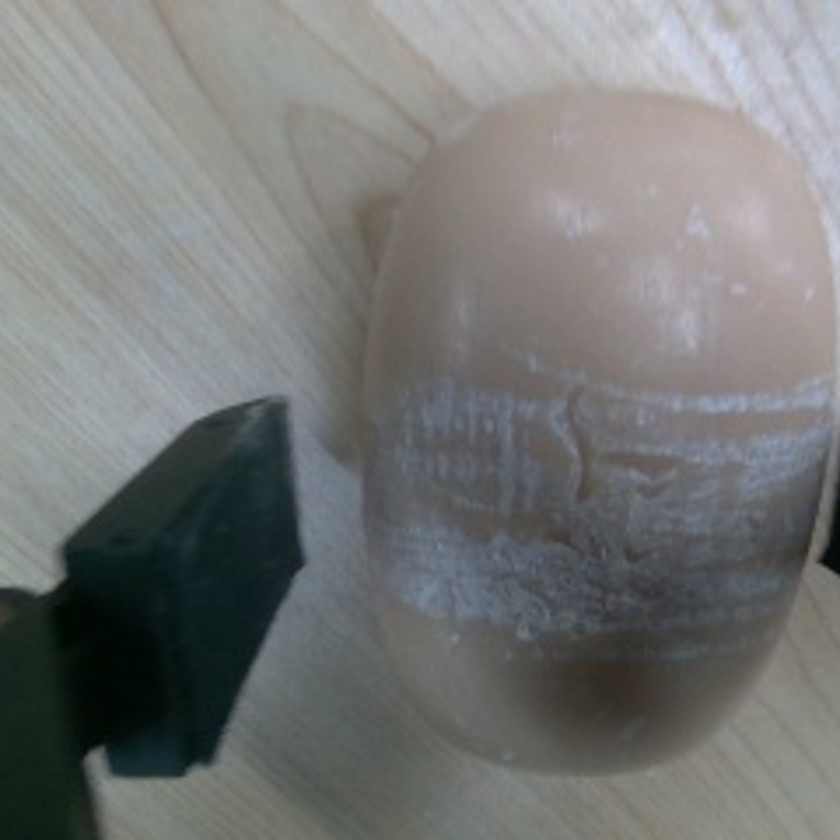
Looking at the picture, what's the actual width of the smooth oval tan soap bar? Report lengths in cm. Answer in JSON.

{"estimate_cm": 4.8}

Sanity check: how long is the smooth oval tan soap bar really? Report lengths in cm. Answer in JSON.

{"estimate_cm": 7.1}

